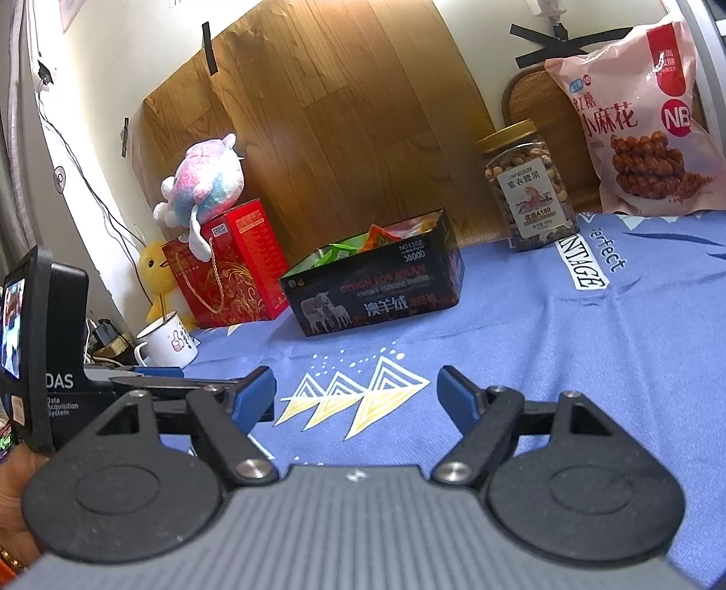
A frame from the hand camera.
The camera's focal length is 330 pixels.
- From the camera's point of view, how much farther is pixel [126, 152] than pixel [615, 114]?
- ~398 millimeters
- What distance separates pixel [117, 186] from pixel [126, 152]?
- ~115 millimeters
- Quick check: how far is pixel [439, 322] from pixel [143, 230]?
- ~799 millimeters
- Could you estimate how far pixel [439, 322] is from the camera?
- ~323 millimeters
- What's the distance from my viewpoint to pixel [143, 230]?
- ~763 millimeters
